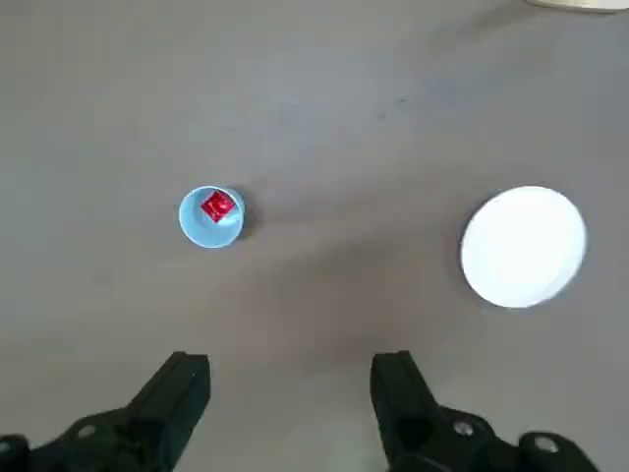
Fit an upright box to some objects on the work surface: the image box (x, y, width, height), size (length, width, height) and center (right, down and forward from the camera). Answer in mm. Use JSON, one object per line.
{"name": "light blue cup", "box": [179, 186, 67, 63], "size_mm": [74, 74, 75], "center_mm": [-129, -29, 507]}
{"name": "white object", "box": [461, 186, 126, 122], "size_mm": [186, 177, 17], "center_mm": [310, 18, 558]}

